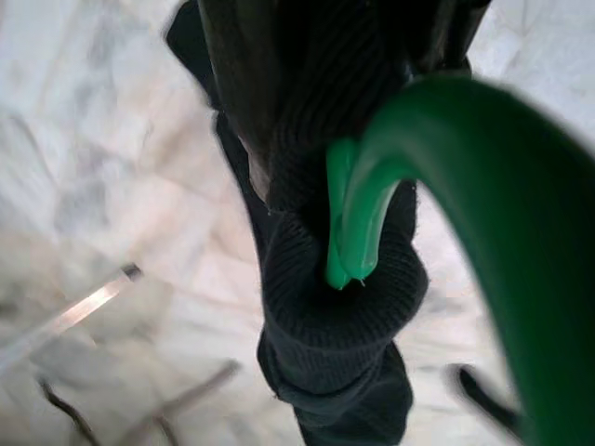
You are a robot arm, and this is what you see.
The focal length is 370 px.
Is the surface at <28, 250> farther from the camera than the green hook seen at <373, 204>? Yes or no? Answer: yes
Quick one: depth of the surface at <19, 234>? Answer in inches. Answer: 36.3 inches
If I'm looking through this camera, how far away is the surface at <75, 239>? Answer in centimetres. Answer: 91.6 centimetres
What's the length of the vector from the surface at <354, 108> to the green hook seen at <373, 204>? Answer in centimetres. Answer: 2.3 centimetres
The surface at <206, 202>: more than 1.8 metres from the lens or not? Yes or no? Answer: no
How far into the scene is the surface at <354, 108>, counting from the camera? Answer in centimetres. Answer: 8.5 centimetres
